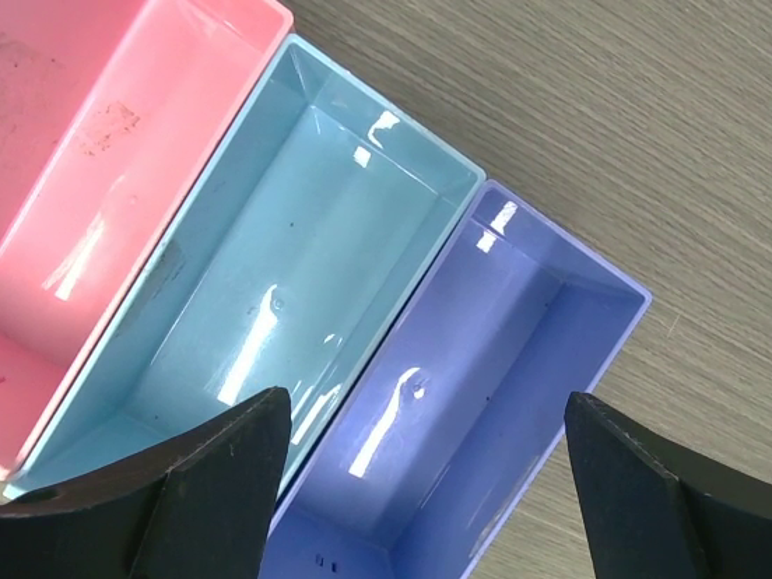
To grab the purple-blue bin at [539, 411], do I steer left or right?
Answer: right
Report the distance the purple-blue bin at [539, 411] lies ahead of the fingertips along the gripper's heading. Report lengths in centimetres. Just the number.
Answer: 3.4
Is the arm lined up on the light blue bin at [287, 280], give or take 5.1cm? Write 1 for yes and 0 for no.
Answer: 0
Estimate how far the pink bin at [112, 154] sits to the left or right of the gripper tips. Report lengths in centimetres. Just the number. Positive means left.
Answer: 13.0
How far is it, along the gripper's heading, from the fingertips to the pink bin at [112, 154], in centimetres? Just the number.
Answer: 11.6
